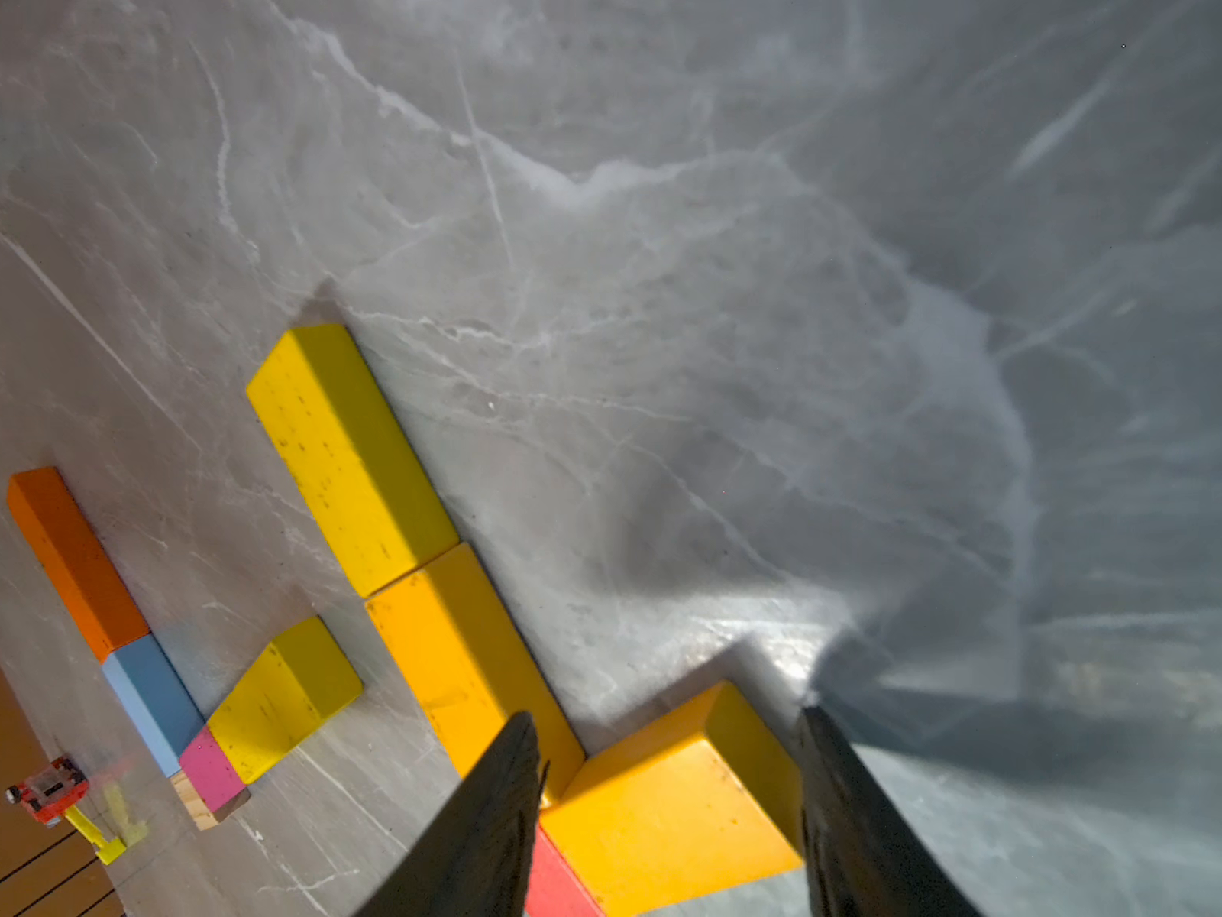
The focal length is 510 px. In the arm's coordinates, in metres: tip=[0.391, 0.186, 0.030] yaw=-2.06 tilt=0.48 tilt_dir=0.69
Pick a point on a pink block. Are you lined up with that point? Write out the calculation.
Pink block: at (209, 772)
Where the gripper would land: (688, 714)
Error right in the image ≈ -0.222 m
Error up in the image ≈ -0.113 m
Image right, in the arm's axes = (cos(yaw), sin(yaw)) = (cos(-2.06), sin(-2.06)) = (-0.470, -0.883)
Image up, in the arm's axes = (-sin(yaw), cos(yaw)) = (0.883, -0.470)
Move = error right × image right + error up × image up = -0.222 × (-0.470, -0.883) + (-0.113) × (0.883, -0.470) = (0.005, 0.249) m
Goal = tip + move = (0.391, 0.186) + (0.005, 0.249) = (0.396, 0.435) m
Distance to move = √(0.005² + 0.249²) = 0.249 m
Lined up (within 0.02 m)? 0.249 ≥ 0.02, so no
